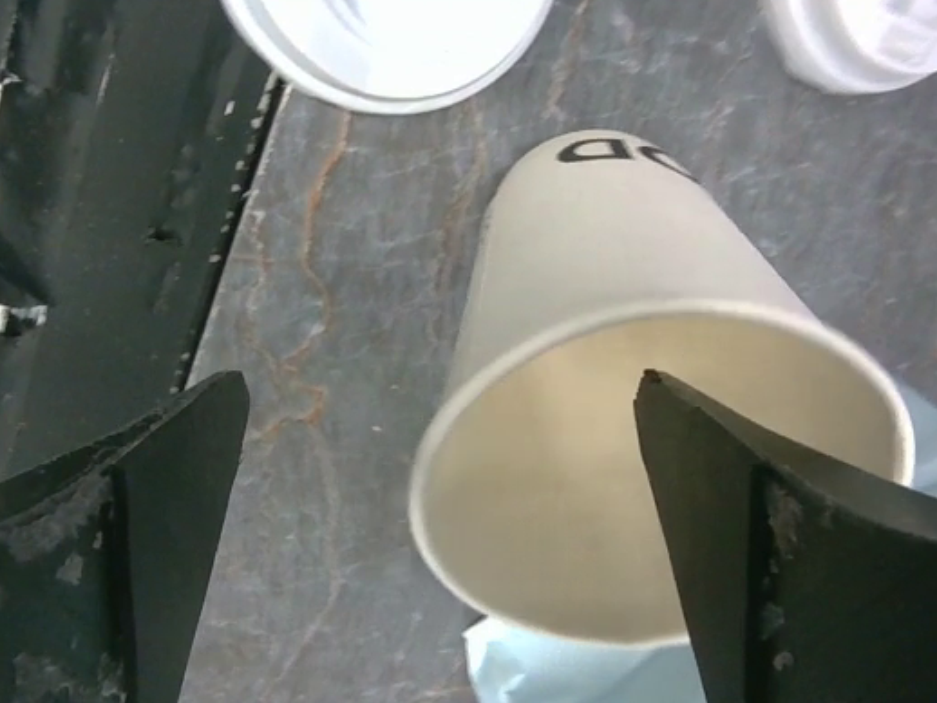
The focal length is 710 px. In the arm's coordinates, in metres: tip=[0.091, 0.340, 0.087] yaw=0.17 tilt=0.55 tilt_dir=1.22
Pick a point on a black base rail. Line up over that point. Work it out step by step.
Black base rail: pixel (37, 129)
Going straight down, the gripper lands at: (367, 269)
Gap right in the picture ~ -0.081 m
Gap up in the picture ~ 0.048 m
Picture right, in the arm's axes = (cos(yaw), sin(yaw)) = (cos(0.17), sin(0.17)) = (0.986, 0.169)
Picture up, in the arm's axes = (-sin(yaw), cos(yaw)) = (-0.169, 0.986)
Move = gap right * picture right + gap up * picture up = -0.081 * (0.986, 0.169) + 0.048 * (-0.169, 0.986) = (-0.088, 0.034) m
Goal = tip + move = (0.091, 0.340) + (-0.088, 0.034) = (0.003, 0.374) m
Distance to move = sqrt((-0.088)**2 + 0.034**2) = 0.094 m
Lined up to begin with (within 0.02 m)? 0.094 >= 0.02, so no
